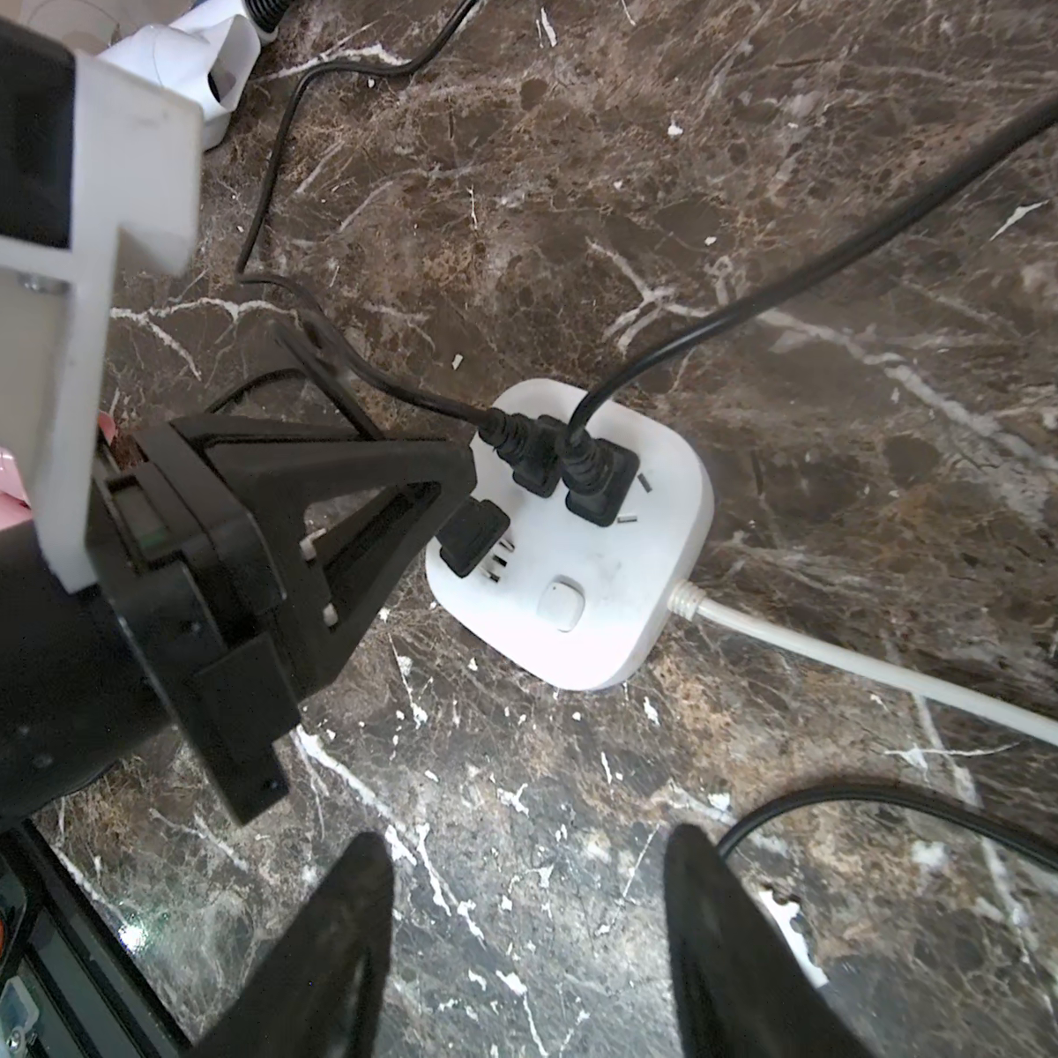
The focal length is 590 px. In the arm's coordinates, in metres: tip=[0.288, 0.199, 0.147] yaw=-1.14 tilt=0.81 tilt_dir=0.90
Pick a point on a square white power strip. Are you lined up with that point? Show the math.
Square white power strip: pixel (565, 600)
Going straight down, the gripper lands at: (688, 766)
Error right in the picture ≈ -0.035 m
Error up in the picture ≈ 0.053 m
Picture right, in the arm's axes = (cos(yaw), sin(yaw)) = (cos(-1.14), sin(-1.14)) = (0.418, -0.909)
Picture up, in the arm's axes = (-sin(yaw), cos(yaw)) = (0.909, 0.418)
Move = error right * picture right + error up * picture up = -0.035 * (0.418, -0.909) + 0.053 * (0.909, 0.418) = (0.034, 0.054) m
New position = tip + move = (0.288, 0.199) + (0.034, 0.054) = (0.322, 0.253) m
Length of the move = sqrt(0.034^2 + 0.054^2) = 0.064 m
Lined up (within 0.02 m)? 0.064 >= 0.02, so no
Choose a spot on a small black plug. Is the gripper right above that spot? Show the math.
Small black plug: pixel (477, 526)
Going straight down, the gripper lands at: (688, 766)
Error right in the picture ≈ -0.061 m
Error up in the picture ≈ 0.078 m
Picture right, in the arm's axes = (cos(yaw), sin(yaw)) = (cos(-1.14), sin(-1.14)) = (0.418, -0.909)
Picture up, in the arm's axes = (-sin(yaw), cos(yaw)) = (0.909, 0.418)
Move = error right * picture right + error up * picture up = -0.061 * (0.418, -0.909) + 0.078 * (0.909, 0.418) = (0.045, 0.088) m
New position = tip + move = (0.288, 0.199) + (0.045, 0.088) = (0.333, 0.287) m
Length of the move = sqrt(0.045^2 + 0.088^2) = 0.099 m
Lined up (within 0.02 m)? 0.099 >= 0.02, so no
